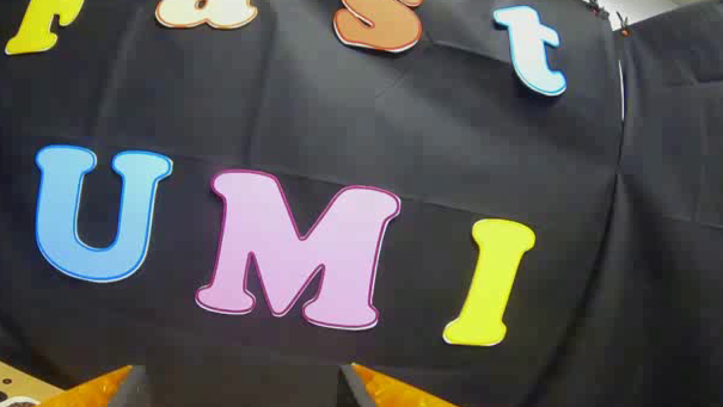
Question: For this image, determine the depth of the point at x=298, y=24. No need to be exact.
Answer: Around 72 centimeters.

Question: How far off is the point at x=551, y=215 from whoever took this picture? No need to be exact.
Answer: Around 78 centimeters.

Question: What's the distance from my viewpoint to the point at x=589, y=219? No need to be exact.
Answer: Around 80 centimeters.

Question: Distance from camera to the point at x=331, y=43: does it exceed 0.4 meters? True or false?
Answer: True.

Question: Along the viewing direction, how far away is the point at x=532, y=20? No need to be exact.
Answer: Around 78 centimeters.

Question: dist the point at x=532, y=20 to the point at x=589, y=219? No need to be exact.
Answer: Around 53 centimeters.

